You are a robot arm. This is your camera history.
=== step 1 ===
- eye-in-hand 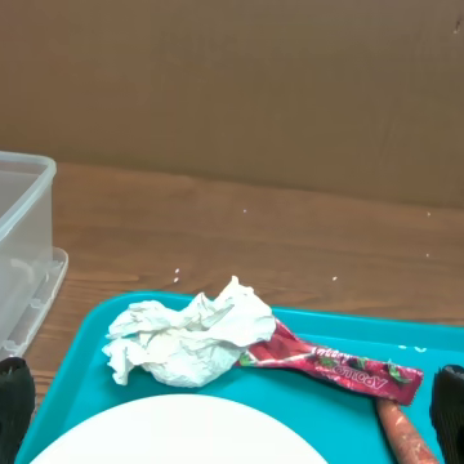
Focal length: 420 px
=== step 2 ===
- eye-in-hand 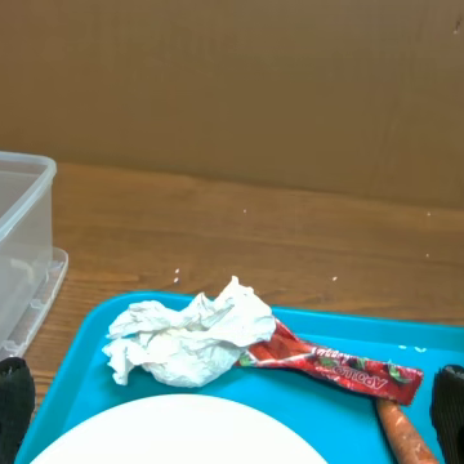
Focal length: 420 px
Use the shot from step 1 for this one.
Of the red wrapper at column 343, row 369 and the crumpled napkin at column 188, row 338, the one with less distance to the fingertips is the crumpled napkin.
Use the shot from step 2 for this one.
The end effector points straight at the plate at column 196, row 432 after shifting 2 centimetres to the left and 14 centimetres down.
